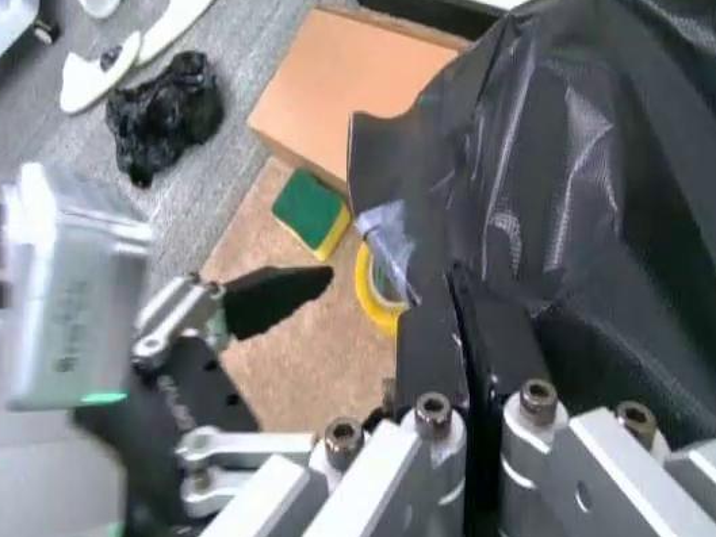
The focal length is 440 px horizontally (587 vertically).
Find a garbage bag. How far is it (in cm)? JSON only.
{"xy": [172, 112], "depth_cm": 76.4}
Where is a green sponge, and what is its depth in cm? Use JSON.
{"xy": [313, 211], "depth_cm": 60.8}
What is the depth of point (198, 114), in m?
0.775
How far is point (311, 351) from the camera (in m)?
0.566
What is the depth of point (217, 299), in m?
0.213
